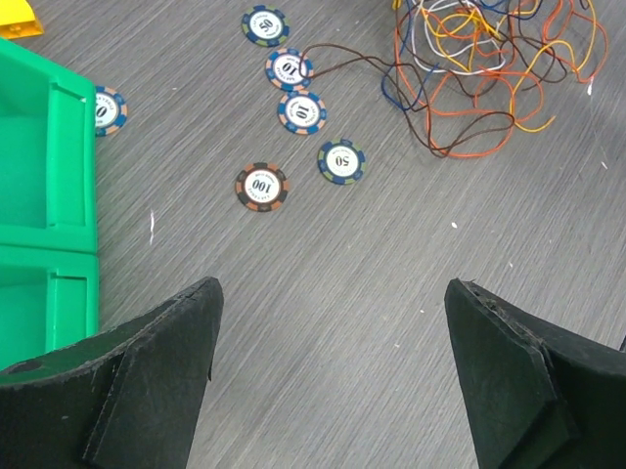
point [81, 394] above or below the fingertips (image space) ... below
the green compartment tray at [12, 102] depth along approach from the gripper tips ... 16.8 cm
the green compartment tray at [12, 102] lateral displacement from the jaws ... left by 22.1 cm
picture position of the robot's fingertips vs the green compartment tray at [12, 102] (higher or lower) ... lower
